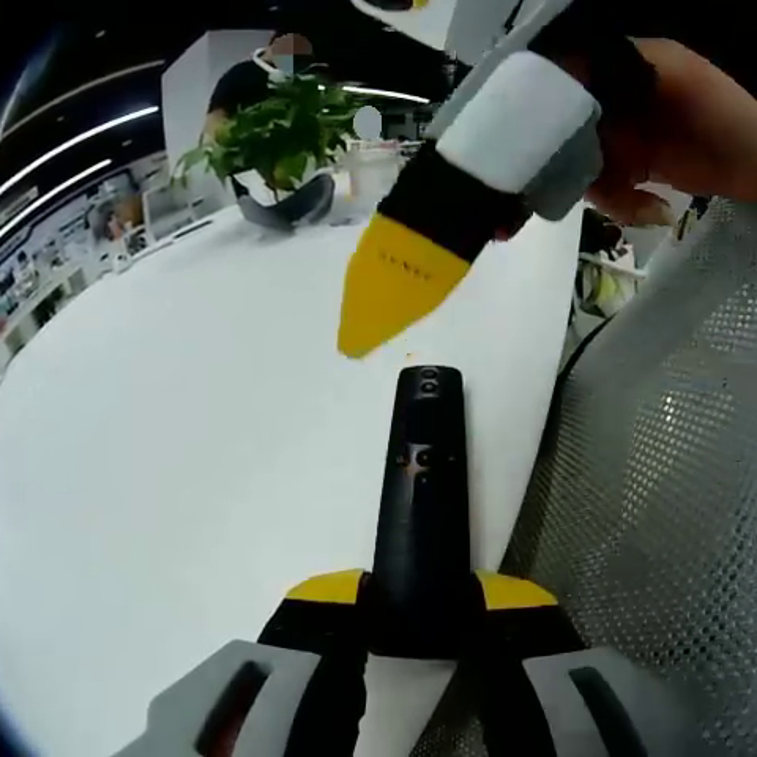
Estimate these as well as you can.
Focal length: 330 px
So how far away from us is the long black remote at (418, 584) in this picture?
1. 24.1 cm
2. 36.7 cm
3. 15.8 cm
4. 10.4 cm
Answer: 4
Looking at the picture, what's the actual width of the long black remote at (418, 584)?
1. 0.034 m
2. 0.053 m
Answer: 1
